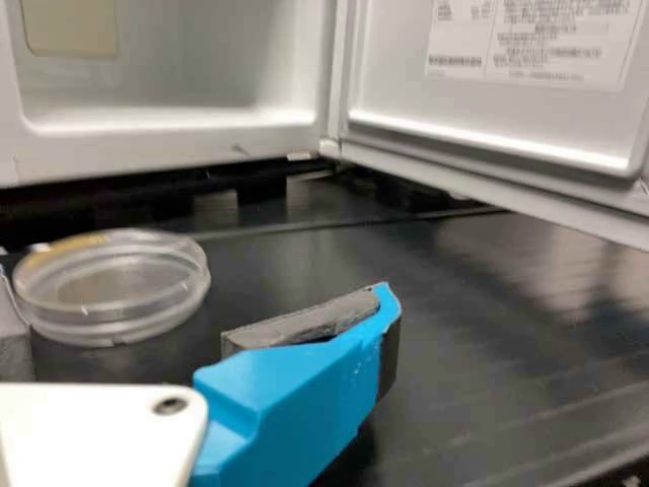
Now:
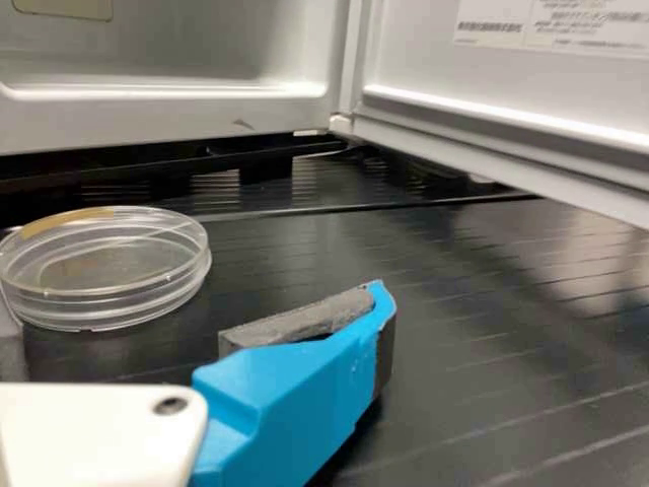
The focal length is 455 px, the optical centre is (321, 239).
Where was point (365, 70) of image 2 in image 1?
[350, 99]
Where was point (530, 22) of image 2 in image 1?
[489, 57]
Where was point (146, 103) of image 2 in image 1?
[152, 135]
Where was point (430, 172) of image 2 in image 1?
[414, 191]
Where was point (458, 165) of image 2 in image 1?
[437, 184]
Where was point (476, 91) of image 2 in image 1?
[449, 118]
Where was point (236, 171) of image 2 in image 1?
[234, 194]
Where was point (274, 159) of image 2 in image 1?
[268, 181]
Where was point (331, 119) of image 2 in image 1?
[321, 144]
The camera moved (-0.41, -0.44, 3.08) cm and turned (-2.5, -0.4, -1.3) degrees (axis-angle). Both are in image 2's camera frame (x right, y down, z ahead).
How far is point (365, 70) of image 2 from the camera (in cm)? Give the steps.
Match in image 1: (350, 99)
Lens distortion: small
With the camera's turn undone = (350, 99) rotated by (2.5, 0.4, 1.3) degrees = (357, 78)
Parallax in x = 357 - 365 = -8 px, too small to triangulate
Estimated depth ≈ 40.5 cm
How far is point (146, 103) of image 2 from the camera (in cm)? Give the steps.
Match in image 1: (152, 135)
Lens distortion: small
With the camera's turn undone = (152, 135) rotated by (2.5, 0.4, 1.3) degrees = (156, 110)
Parallax in x = 156 - 146 = 10 px
Pixels from centre = 156 - 321 = -165 px
Depth = (focal length × move right - pixels from centre × move ahead) / parallax = (455 × (-0.41) - (-165) × 3.08) / 10 = (-186.55 - (-508.2)) / 10 = 321.65 / 10 = 32.2 cm
